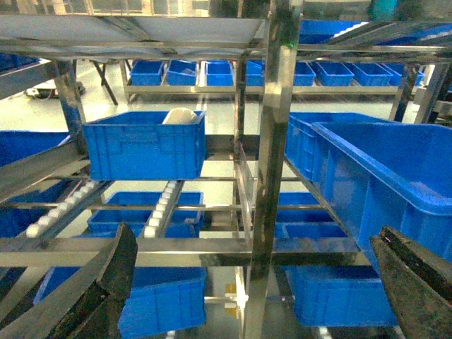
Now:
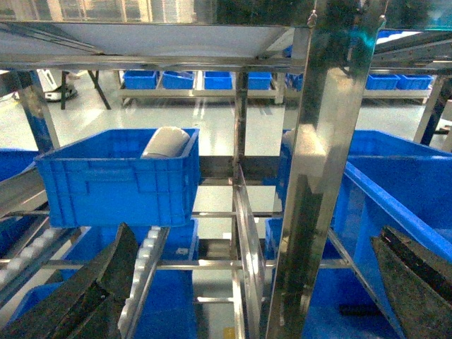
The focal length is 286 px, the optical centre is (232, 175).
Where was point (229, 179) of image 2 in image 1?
[230, 155]
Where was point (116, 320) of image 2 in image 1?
on the gripper
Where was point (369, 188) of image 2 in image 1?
[330, 137]
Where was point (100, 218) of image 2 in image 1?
[130, 173]
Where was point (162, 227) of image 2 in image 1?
[178, 180]
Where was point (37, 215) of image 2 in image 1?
[72, 179]
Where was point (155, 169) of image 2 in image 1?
[174, 133]
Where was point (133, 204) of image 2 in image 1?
[156, 161]
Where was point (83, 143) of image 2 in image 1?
[111, 119]
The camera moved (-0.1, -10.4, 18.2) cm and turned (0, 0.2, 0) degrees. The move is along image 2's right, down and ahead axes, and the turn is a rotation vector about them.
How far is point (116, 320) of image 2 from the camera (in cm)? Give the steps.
Match in image 1: it moves with the camera, so can't triangulate
Depth by eye: about 8.8 cm
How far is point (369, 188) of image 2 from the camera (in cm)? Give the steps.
Match in image 1: (330, 137)
Lens distortion: small
Without the rotation = (330, 137) rotated by (0, -0.2, 0) degrees = (329, 137)
Disparity in y = 137 - 188 = -51 px
Pixels from centre = 137 - 175 = -38 px
Depth = (focal length * move down - pixels from centre * move ahead) / disparity = (286 * (-10.4) - (-38) * 18.2) / (-51) = (-2974.4 - (-691.6)) / (-51) = -2282.8 / (-51) = 44.8 cm
